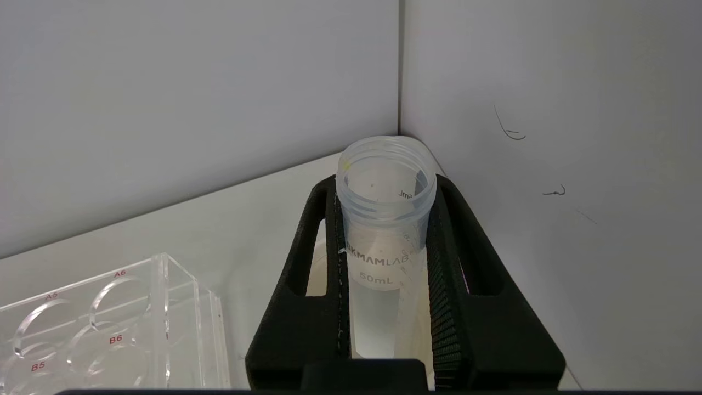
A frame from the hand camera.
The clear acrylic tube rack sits 18 centimetres from the camera.
